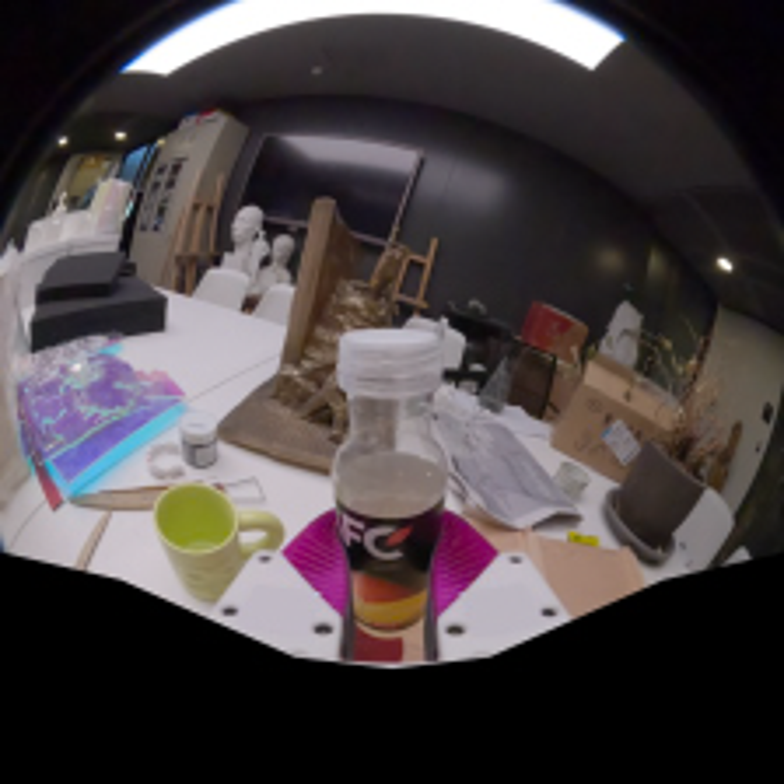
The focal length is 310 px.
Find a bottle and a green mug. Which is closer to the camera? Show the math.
Bottle: pixel (390, 470), depth: about 9.9 cm
Green mug: pixel (197, 526), depth: about 23.2 cm
Compare the depths: 9.9 < 23.2
Answer: bottle
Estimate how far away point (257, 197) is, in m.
2.084
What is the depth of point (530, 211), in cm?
198.1
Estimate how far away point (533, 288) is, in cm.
218.1
